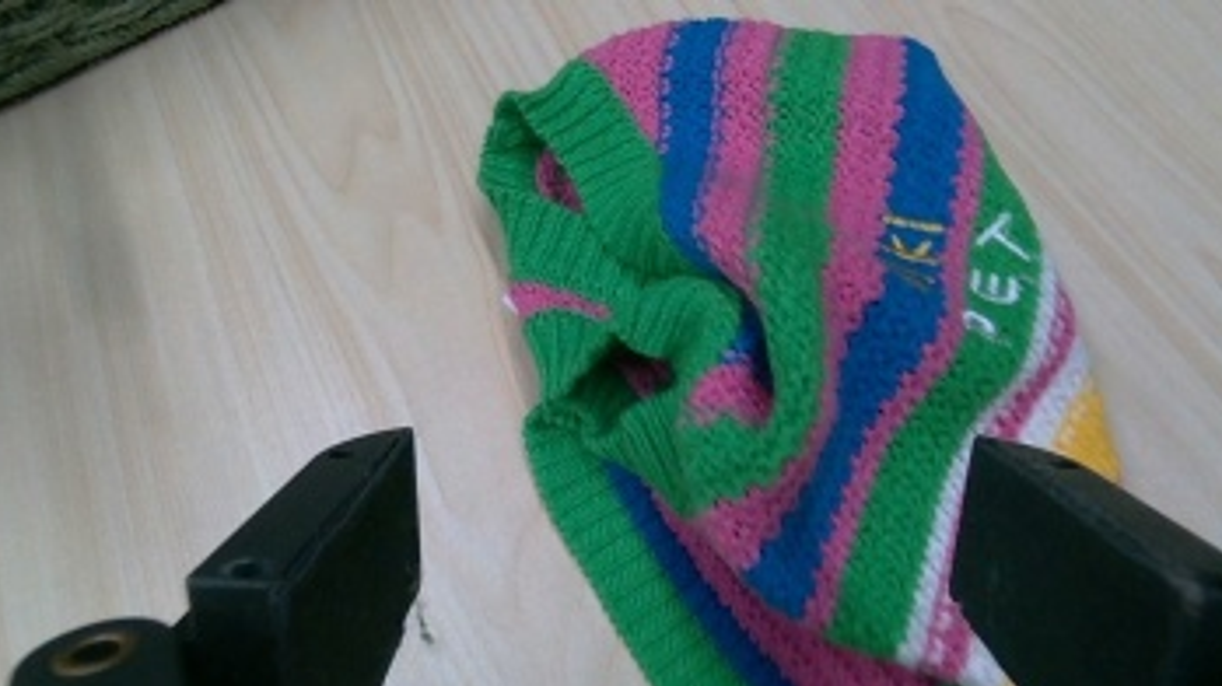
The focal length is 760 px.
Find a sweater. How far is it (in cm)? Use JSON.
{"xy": [800, 351], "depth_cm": 14.0}
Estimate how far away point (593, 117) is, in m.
0.203
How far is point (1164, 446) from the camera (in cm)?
17.2
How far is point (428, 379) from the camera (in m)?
0.209
